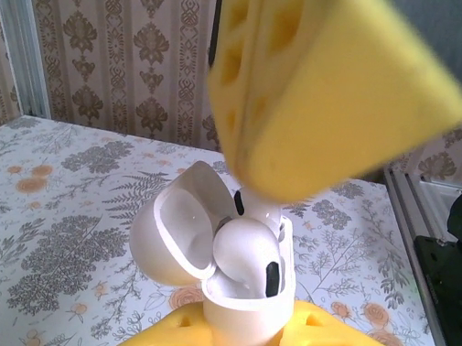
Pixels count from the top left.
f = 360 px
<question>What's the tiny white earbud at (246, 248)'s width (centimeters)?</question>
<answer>1.5 cm</answer>
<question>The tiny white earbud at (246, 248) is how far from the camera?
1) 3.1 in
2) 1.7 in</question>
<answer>1</answer>
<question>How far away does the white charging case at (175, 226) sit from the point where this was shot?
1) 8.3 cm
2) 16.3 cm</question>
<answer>1</answer>
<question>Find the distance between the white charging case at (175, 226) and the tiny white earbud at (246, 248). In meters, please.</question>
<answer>0.017 m</answer>
